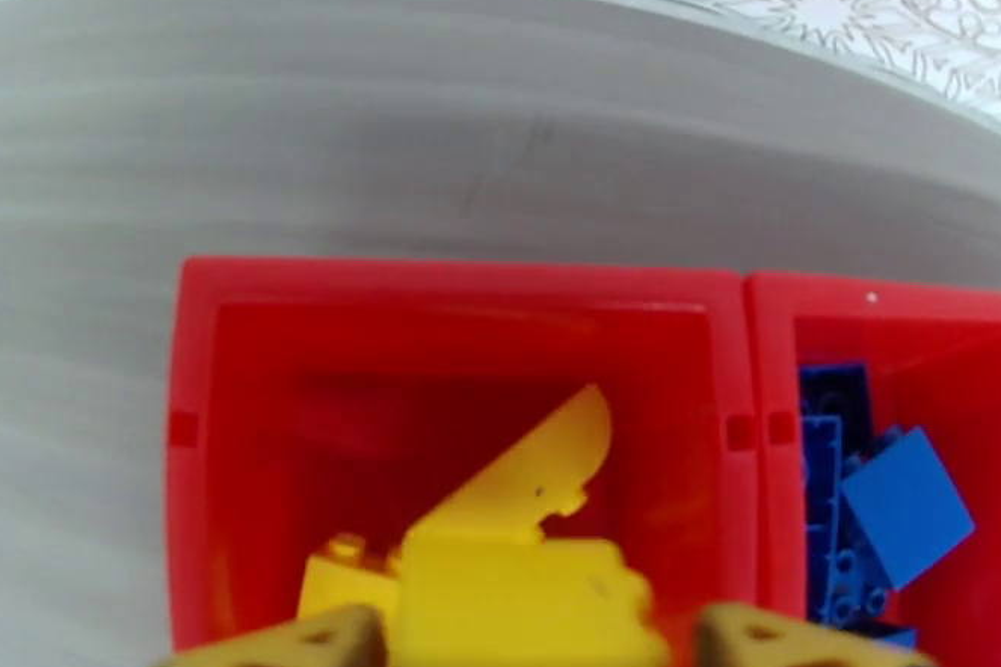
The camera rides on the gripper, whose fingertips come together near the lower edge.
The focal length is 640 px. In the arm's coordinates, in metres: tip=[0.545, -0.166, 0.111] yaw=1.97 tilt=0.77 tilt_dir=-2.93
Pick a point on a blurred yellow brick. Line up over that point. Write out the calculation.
Blurred yellow brick: pixel (521, 617)
Going straight down, the gripper lands at: (541, 643)
Offset right in the picture ≈ -0.003 m
Offset up in the picture ≈ 0.003 m
Picture right, in the arm's axes = (cos(yaw), sin(yaw)) = (cos(1.97), sin(1.97)) = (-0.389, 0.921)
Picture up, in the arm's axes = (-sin(yaw), cos(yaw)) = (-0.921, -0.389)
Move = offset right × picture right + offset up × picture up = -0.003 × (-0.389, 0.921) + 0.003 × (-0.921, -0.389) = (-0.002, -0.004) m
Goal = tip + move = (0.545, -0.166) + (-0.002, -0.004) = (0.543, -0.170) m
Distance to move = √((-0.002)² + (-0.004)²) = 0.004 m
Lined up before moving (within 0.02 m)? 0.004 < 0.02, so yes
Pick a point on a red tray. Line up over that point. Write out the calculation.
Red tray: pixel (453, 282)
Going straight down, the gripper lands at: (541, 643)
Offset right in the picture ≈ -0.014 m
Offset up in the picture ≈ 0.065 m
Picture right, in the arm's axes = (cos(yaw), sin(yaw)) = (cos(1.97), sin(1.97)) = (-0.389, 0.921)
Picture up, in the arm's axes = (-sin(yaw), cos(yaw)) = (-0.921, -0.389)
Move = offset right × picture right + offset up × picture up = -0.014 × (-0.389, 0.921) + 0.065 × (-0.921, -0.389) = (-0.054, -0.038) m
Goal = tip + move = (0.545, -0.166) + (-0.054, -0.038) = (0.491, -0.204) m
Distance to move = √((-0.054)² + (-0.038)²) = 0.066 m
Lined up before moving (within 0.02 m)? 0.066 ≥ 0.02, so no
